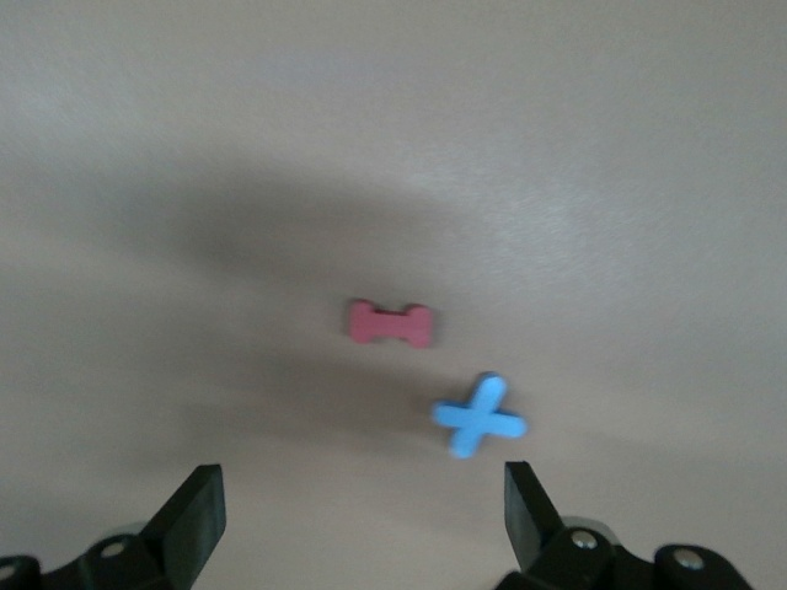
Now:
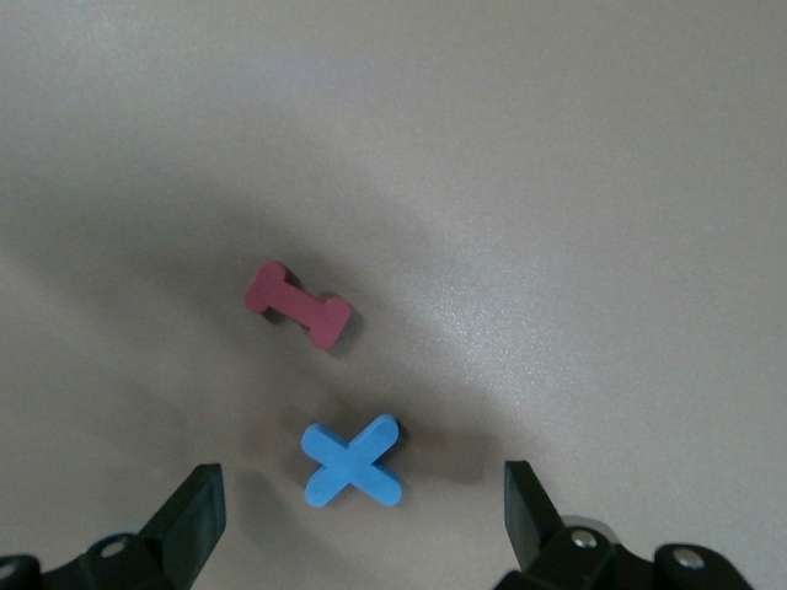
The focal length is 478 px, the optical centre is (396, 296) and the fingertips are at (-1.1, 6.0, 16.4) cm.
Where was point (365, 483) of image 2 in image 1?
[495, 427]
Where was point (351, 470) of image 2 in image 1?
[479, 422]
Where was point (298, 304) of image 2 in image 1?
[389, 325]
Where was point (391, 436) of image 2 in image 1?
[500, 388]
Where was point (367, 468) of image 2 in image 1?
[491, 417]
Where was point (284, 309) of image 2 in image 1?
[381, 332]
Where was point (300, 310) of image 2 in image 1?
[393, 328]
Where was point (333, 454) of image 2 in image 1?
[461, 416]
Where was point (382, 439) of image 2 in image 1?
[493, 392]
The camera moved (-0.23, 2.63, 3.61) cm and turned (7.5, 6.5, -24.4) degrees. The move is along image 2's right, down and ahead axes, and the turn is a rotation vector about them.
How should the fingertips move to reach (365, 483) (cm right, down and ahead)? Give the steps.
Same point in image 1: (495, 427)
Lens distortion: small
Without the rotation = (495, 427) rotated by (-7.5, -6.5, 24.4) degrees = (366, 513)
Disparity in y = 513 - 483 = 30 px
Pixels from centre = 513 - 296 = 217 px
Depth = (focal length * move down - pixels from centre * move ahead) / disparity = (478 * 2.63 - 217 * 3.61) / 30 = (1257.14 - 783.37) / 30 = 473.77 / 30 = 15.8 cm
Right of the camera = (x - centre x) * depth / focal length = (365 - 396) * 15.8 / 478 = -1.0 cm
Down from the camera = (y - centre y) * depth / focal length = (483 - 296) * 15.8 / 478 = 6.2 cm
From the fingertips = (right, down, depth) - fingertips = (-1.0, 6.2, 15.8) - (-1.1, 6.0, 16.4) = (0.1, 0.2, -0.6) cm
Is that point where the fingertips would close? yes
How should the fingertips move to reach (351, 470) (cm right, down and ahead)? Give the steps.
Same point in image 1: (479, 422)
Lens distortion: small
Without the rotation = (479, 422) rotated by (-7.5, -6.5, 24.4) degrees = (353, 502)
Disparity in y = 502 - 470 = 32 px
Pixels from centre = 502 - 296 = 206 px
Depth = (focal length * move down - pixels from centre * move ahead) / disparity = (478 * 2.63 - 206 * 3.61) / 32 = (1257.14 - 743.66) / 32 = 513.48 / 32 = 16.0 cm
Right of the camera = (x - centre x) * depth / focal length = (351 - 396) * 16.0 / 478 = -1.5 cm
Down from the camera = (y - centre y) * depth / focal length = (470 - 296) * 16.0 / 478 = 5.8 cm
From the fingertips = (right, down, depth) - fingertips = (-1.5, 5.8, 16.0) - (-1.1, 6.0, 16.4) = (-0.4, -0.2, -0.4) cm
Is that point where the fingertips would close? yes
